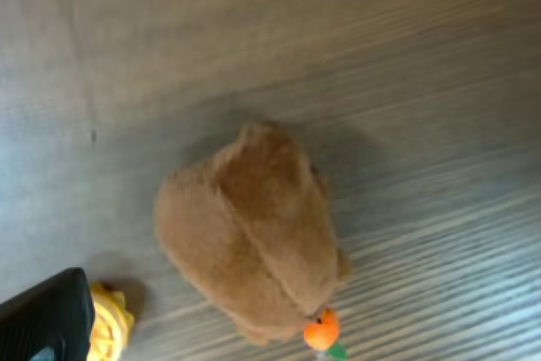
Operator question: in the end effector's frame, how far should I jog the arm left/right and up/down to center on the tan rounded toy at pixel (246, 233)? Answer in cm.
left 3.4 cm, down 5.8 cm
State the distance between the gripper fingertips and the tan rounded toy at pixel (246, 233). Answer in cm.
11.5 cm
